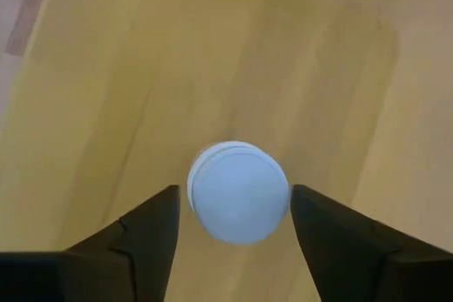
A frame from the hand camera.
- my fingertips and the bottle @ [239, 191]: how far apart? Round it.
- 1 cm
